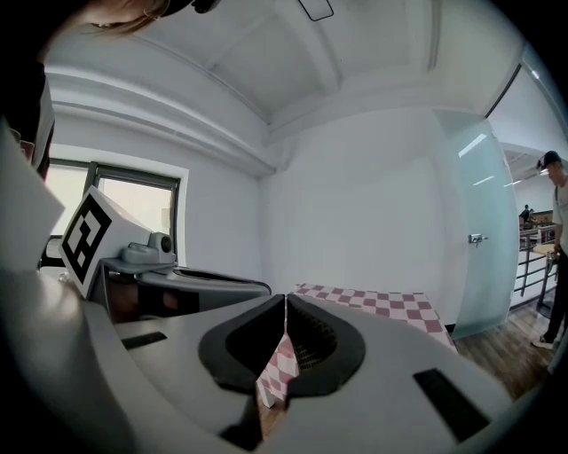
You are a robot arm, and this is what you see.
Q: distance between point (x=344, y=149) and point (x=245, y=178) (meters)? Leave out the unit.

1.34

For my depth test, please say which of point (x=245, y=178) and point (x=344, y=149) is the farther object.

point (x=245, y=178)

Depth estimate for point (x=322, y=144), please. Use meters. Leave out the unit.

1.49

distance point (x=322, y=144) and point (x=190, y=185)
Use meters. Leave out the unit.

1.58

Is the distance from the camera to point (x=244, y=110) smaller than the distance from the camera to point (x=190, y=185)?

No

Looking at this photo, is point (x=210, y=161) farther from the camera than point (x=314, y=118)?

No

